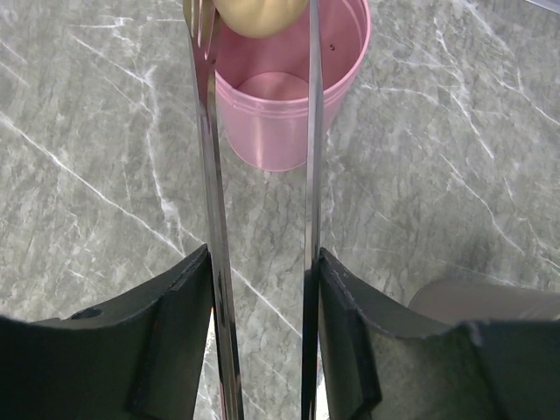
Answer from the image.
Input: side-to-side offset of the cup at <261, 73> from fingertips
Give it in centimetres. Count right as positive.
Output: -1.6
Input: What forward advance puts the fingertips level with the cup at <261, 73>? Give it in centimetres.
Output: 25.2
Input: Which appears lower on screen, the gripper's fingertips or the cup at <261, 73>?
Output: the gripper's fingertips
